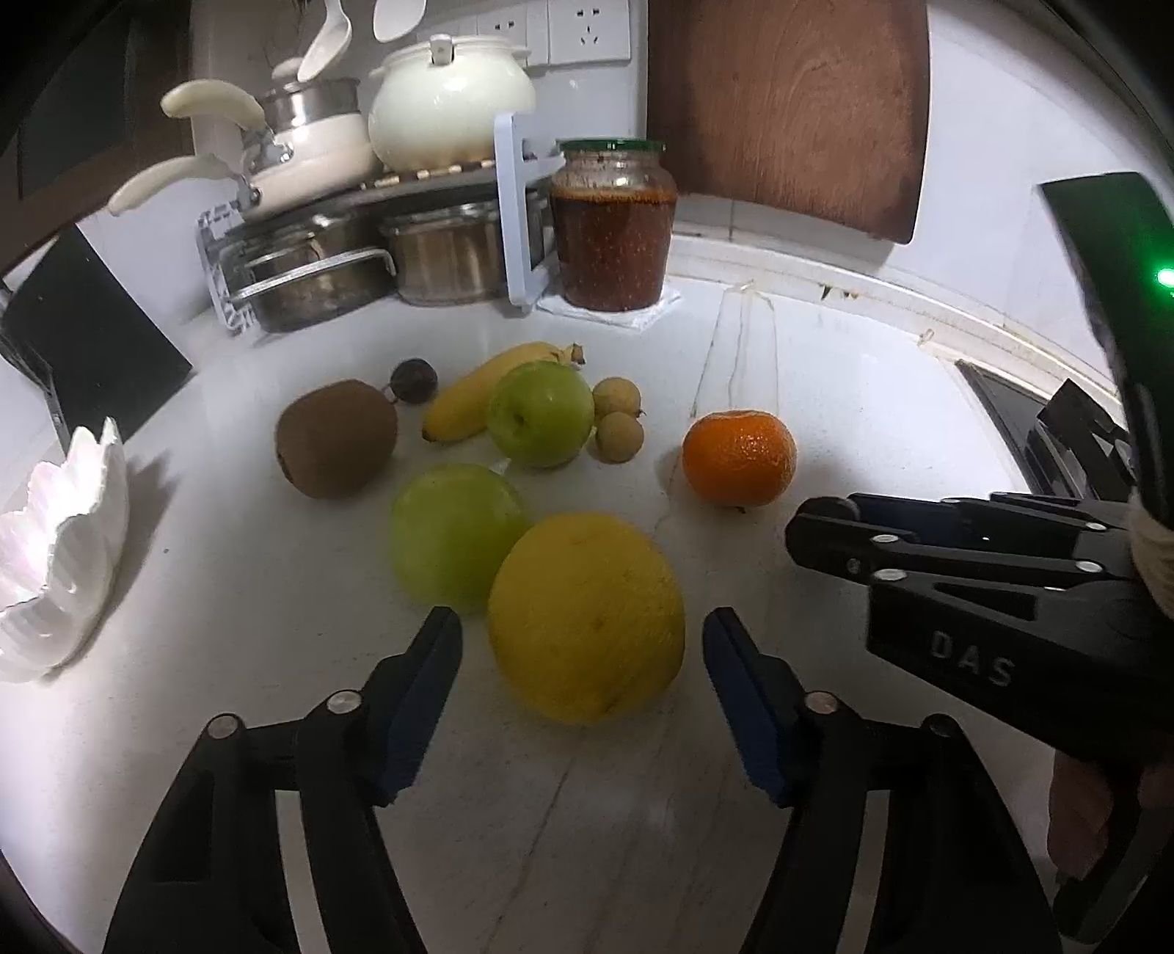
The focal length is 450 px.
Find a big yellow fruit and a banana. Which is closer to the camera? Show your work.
Big yellow fruit: at (585, 601), depth ~ 9.9 cm
Banana: at (458, 412), depth ~ 21.5 cm
Compare the depths: 9.9 < 21.5
Closer: big yellow fruit
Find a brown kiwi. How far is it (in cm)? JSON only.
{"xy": [336, 435], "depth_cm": 17.5}
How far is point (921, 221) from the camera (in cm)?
29.1
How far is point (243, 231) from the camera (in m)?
0.30
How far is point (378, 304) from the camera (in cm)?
40.4
